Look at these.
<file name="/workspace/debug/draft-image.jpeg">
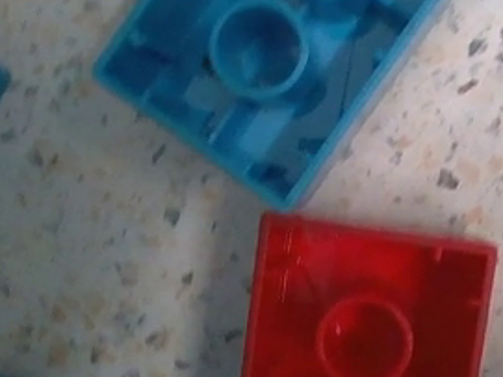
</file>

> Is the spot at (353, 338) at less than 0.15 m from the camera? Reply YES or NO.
YES
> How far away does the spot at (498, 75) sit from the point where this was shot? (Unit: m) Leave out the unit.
0.112
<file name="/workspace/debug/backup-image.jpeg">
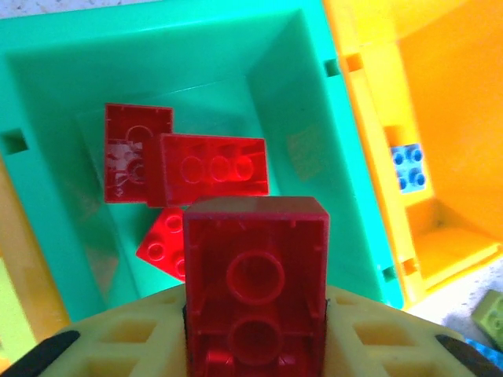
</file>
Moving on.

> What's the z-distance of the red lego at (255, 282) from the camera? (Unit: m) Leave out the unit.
0.073
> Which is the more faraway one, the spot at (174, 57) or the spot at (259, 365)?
spot at (174, 57)
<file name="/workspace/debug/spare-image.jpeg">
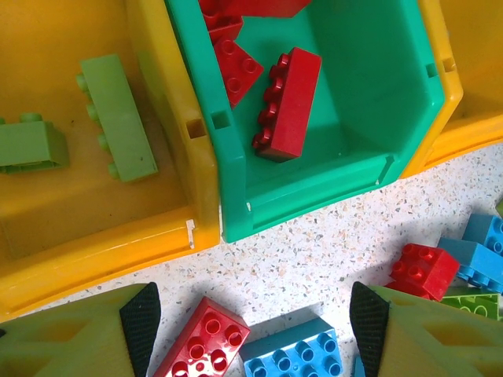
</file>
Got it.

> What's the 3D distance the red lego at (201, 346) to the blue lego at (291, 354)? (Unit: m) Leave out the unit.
0.059
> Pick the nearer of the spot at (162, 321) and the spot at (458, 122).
spot at (162, 321)
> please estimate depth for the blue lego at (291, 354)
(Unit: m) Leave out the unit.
0.191
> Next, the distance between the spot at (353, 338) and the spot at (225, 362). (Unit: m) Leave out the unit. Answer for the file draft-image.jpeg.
0.031
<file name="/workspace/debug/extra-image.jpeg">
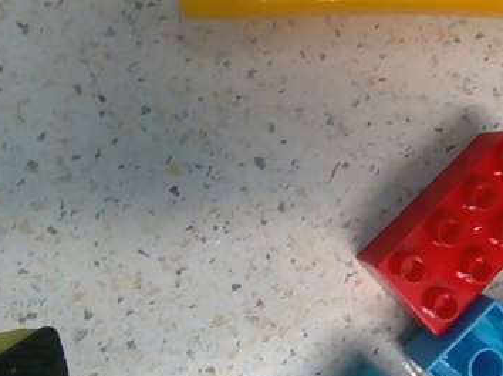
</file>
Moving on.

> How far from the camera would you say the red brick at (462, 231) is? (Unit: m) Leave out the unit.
0.164
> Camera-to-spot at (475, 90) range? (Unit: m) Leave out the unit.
0.187
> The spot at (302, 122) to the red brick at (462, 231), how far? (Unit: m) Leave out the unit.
0.061
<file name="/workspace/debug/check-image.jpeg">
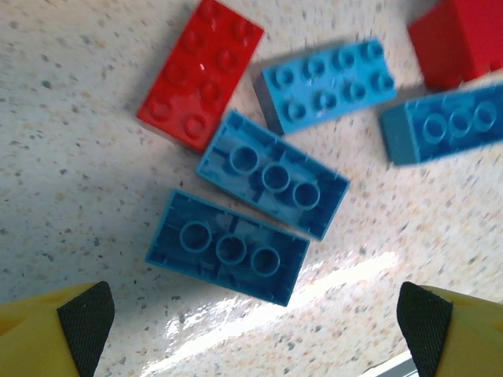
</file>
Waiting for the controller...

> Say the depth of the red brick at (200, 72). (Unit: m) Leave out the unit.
0.132
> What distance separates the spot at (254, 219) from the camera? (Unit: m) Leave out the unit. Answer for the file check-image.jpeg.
0.131
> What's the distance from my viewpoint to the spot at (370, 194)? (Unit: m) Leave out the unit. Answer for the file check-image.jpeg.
0.168
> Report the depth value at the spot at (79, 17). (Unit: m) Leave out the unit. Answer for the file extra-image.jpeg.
0.170
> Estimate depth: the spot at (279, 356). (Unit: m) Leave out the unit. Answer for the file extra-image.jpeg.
0.181
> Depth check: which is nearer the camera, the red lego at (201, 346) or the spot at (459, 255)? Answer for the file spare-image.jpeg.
red lego at (201, 346)
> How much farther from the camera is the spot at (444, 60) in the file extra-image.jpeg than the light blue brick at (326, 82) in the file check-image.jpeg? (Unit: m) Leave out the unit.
0.041
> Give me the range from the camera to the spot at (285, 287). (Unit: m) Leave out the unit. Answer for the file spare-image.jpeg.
0.212
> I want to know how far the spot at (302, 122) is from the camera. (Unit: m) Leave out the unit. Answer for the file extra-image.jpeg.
0.179
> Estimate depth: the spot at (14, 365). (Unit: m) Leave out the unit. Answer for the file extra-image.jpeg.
0.087
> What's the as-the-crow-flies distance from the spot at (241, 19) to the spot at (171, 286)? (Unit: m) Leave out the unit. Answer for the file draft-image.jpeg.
0.046
